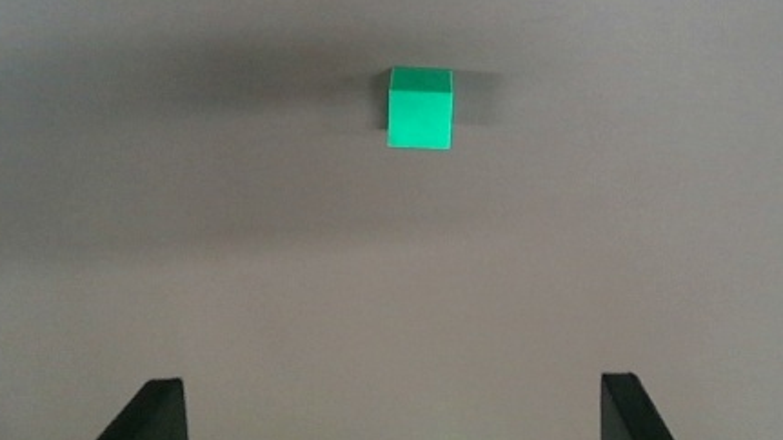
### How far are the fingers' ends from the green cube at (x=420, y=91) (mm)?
236

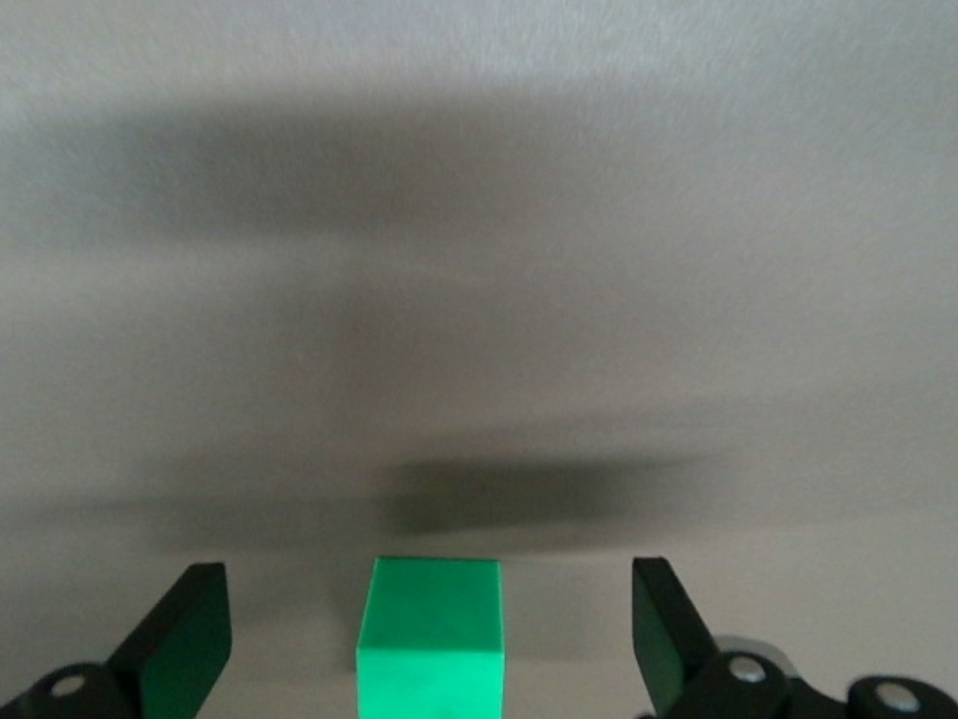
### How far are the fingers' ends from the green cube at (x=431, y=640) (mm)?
15

